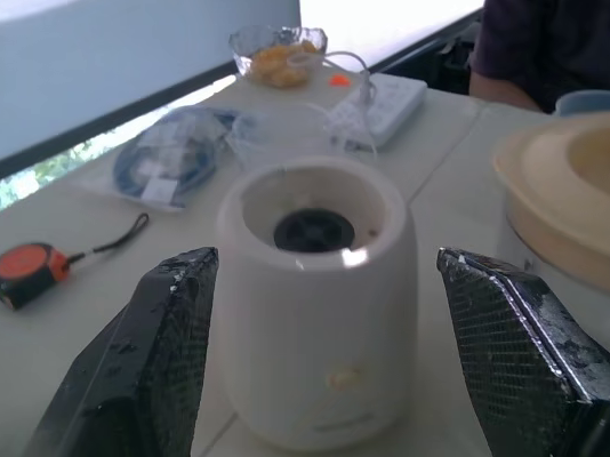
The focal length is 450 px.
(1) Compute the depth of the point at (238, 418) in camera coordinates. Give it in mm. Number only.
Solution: 308
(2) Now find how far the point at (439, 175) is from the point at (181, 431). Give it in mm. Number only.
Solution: 489
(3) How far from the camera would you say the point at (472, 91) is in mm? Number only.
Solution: 883
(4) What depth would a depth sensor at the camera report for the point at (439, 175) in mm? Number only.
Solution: 519
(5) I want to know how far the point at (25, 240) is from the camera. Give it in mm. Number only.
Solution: 461
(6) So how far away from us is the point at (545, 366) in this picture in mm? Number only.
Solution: 64
